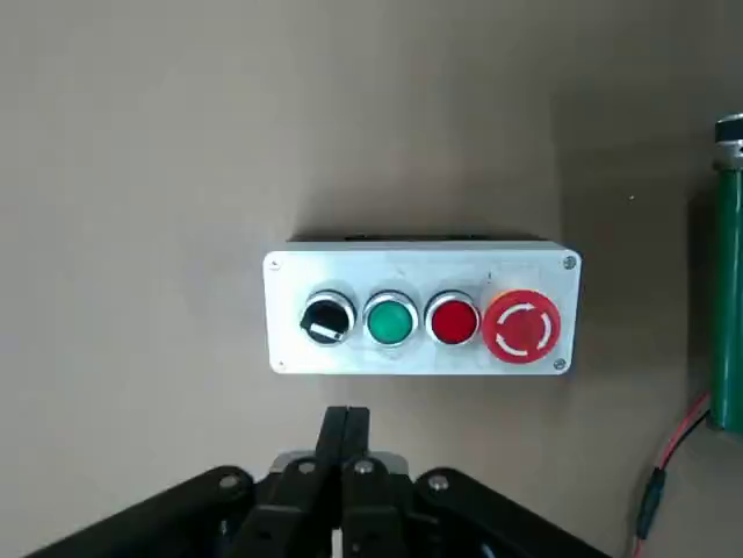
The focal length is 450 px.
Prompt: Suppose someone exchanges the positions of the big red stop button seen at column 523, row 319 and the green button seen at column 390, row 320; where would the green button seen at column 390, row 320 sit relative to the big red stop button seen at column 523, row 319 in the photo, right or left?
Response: right

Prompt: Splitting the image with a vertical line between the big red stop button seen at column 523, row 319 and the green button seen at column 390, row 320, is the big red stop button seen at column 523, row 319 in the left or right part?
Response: right

